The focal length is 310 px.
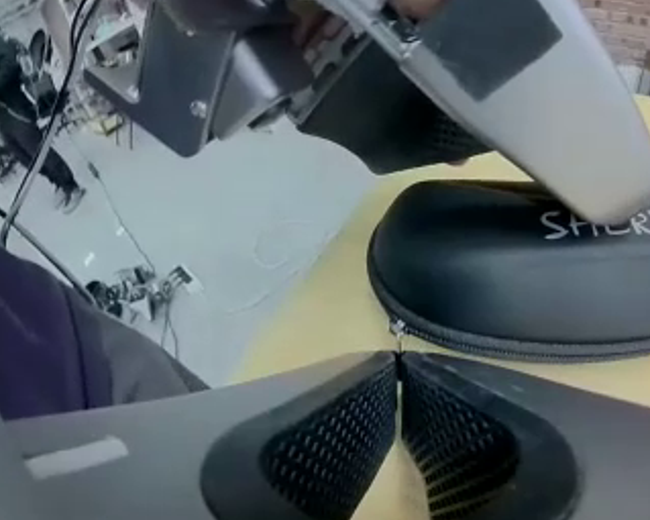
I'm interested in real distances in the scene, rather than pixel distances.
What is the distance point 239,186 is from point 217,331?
80.0 cm

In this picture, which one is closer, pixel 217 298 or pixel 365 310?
pixel 365 310

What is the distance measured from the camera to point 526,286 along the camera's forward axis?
71 millimetres

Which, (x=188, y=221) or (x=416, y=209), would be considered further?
(x=188, y=221)

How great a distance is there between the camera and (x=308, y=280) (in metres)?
0.152

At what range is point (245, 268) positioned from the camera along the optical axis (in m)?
1.240

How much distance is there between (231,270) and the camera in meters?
1.252

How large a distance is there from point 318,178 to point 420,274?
1458mm

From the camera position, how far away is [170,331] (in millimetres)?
1137

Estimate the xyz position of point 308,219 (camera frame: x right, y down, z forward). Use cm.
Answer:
(-7.2, -17.1, 132.4)

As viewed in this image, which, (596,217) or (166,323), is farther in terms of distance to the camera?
(166,323)

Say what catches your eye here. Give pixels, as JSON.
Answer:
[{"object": "case", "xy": [563, 262]}]

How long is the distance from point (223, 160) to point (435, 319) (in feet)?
6.442

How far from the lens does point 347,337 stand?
5.10 inches

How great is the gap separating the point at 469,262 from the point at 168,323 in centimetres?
126.7

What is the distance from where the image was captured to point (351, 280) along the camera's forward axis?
14.4 cm

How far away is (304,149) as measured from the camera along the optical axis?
1.692 meters

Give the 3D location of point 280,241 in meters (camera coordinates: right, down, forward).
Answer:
(-0.184, -0.072, 1.283)
